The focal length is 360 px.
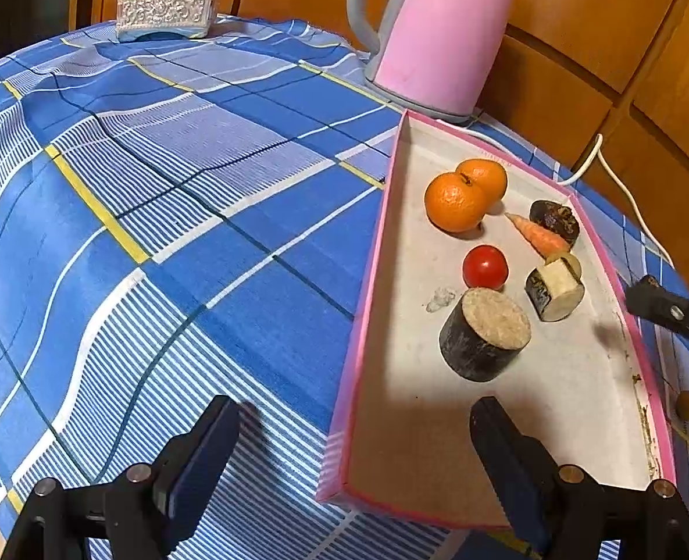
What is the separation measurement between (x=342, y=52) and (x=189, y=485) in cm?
58.6

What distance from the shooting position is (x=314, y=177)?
0.756 feet

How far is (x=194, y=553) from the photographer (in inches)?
3.61

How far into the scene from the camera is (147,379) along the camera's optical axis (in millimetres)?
124

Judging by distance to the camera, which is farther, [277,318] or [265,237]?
[265,237]

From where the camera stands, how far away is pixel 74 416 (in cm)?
11.7

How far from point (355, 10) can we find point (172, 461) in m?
0.422

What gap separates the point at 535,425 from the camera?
0.474 feet

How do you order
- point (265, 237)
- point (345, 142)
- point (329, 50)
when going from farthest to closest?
1. point (329, 50)
2. point (345, 142)
3. point (265, 237)

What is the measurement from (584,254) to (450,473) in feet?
0.771

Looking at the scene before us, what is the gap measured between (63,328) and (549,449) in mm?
241

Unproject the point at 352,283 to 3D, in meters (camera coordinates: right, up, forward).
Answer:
(0.004, -0.002, 0.174)

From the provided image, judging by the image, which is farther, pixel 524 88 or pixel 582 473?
pixel 524 88

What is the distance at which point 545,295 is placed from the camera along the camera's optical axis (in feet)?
0.624

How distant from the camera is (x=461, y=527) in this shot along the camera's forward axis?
85 mm

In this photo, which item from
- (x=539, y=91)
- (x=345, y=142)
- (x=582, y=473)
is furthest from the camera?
(x=539, y=91)

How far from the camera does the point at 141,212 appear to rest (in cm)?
16.8

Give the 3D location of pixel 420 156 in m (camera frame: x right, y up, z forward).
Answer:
(0.066, 0.109, 0.296)

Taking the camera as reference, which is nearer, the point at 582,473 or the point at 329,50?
the point at 582,473

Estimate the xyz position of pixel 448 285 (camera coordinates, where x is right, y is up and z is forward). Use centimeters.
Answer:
(5.7, -0.3, 19.0)

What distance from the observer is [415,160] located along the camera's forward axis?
0.941ft

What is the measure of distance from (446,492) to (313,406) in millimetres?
62

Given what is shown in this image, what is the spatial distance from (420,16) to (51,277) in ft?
1.305
